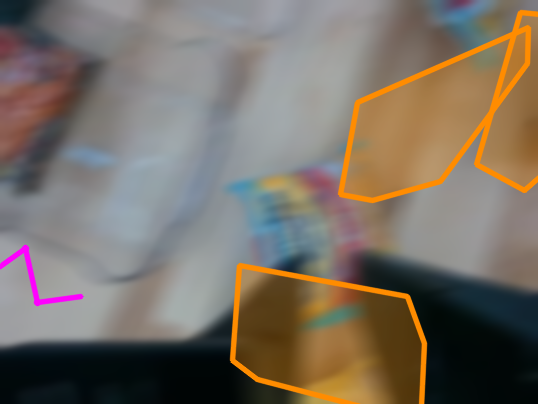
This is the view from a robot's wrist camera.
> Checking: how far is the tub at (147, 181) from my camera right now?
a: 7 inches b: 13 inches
b
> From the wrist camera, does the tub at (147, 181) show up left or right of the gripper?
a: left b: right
a
